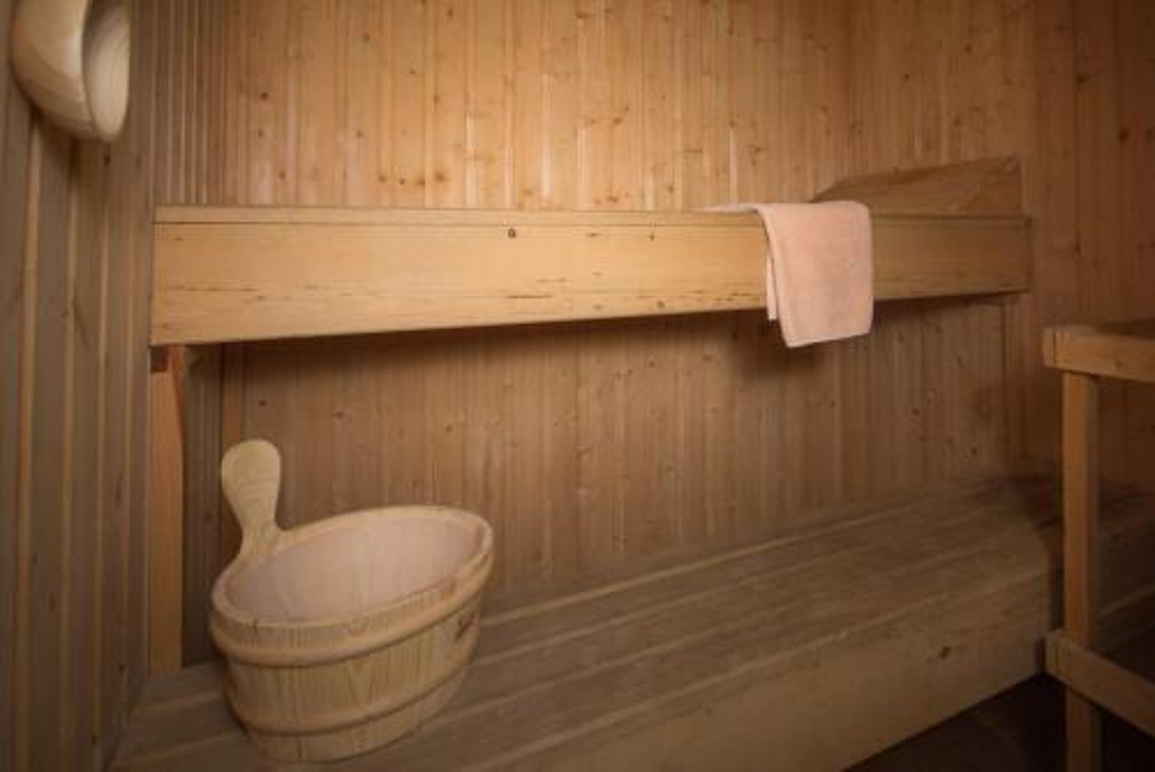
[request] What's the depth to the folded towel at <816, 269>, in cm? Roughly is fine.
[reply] 100 cm
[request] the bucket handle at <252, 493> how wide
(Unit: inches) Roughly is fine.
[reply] 2 in
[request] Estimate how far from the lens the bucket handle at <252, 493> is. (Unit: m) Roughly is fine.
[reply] 0.82 m
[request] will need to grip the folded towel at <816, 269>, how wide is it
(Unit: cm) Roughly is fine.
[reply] 19 cm
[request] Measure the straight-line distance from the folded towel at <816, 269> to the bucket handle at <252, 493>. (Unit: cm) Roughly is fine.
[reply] 76 cm
